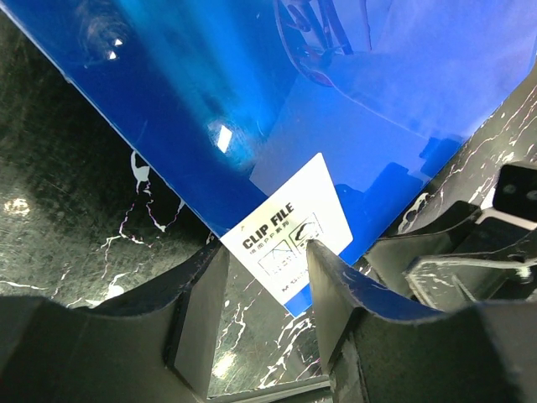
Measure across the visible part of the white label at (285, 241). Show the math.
Physical span ≈ 5.6 cm
Opposite edges: (251, 272), (337, 197)
Span in the image = √((337 - 251)² + (272 - 197)²) = 114 px
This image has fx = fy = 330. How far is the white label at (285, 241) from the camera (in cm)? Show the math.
Depth = focal length × physical span / span in the image = 330 × 5.6 / 114 = 16.2 cm
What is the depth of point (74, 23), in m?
0.07
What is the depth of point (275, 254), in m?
0.15
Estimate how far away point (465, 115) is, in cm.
20.4
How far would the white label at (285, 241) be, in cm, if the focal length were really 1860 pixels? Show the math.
Depth = focal length × physical span / span in the image = 1860 × 5.6 / 114 = 91.4 cm
